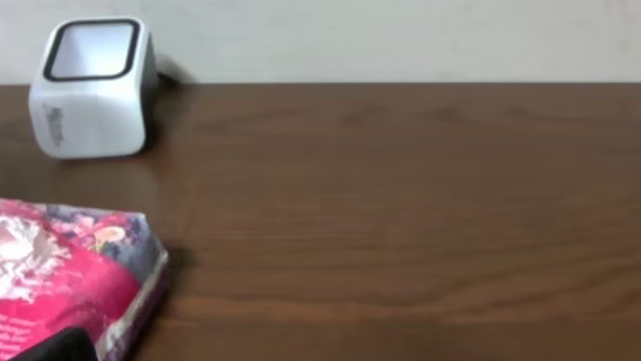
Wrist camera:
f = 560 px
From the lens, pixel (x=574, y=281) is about 13.3in away.
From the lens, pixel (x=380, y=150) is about 19.1in away.
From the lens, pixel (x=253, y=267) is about 14.4in away.
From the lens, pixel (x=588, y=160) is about 17.9in away.
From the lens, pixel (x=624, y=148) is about 18.5in away.
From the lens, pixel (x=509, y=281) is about 13.4in away.
